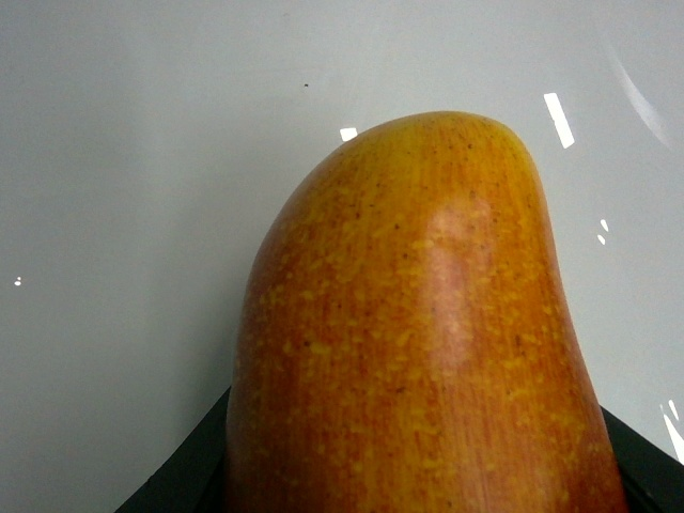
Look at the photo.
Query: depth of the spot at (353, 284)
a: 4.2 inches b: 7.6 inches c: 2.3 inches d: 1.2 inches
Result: c
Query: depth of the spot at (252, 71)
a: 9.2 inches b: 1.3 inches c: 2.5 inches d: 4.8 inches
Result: d
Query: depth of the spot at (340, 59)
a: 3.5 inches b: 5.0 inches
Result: b
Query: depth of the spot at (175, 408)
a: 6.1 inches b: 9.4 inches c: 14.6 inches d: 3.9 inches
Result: d
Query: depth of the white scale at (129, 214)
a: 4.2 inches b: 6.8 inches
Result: a
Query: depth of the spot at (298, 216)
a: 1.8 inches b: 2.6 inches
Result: b
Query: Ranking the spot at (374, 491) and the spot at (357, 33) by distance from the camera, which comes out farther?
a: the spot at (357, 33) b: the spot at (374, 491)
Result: a
